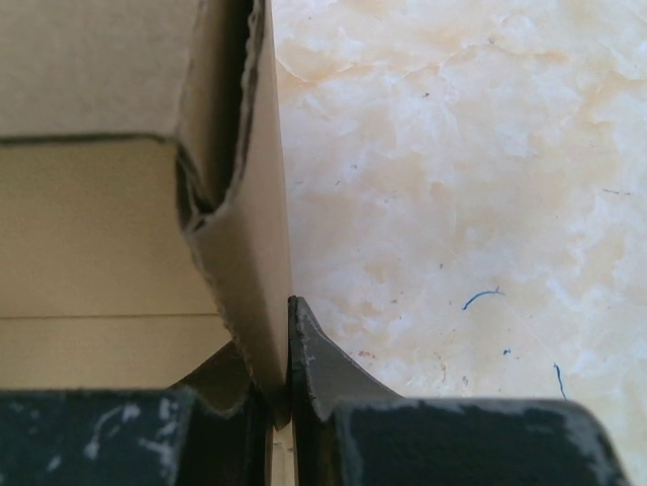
> How far away from the viewer does pixel (14, 293) sit in mm?
approx. 185 millimeters
> Compute the norm of the vector from pixel (77, 95) to pixel (443, 369). (in mm)
approx. 197 millimeters
> Camera distance of pixel (443, 369) in mm?
approx. 209 millimeters
> Give the depth of pixel (358, 252) relative to the camera. (in mm)
approx. 220 millimeters
> Would you say pixel (77, 95) is behind pixel (488, 120), depth-wise, from the camera's view? (yes/no)
no
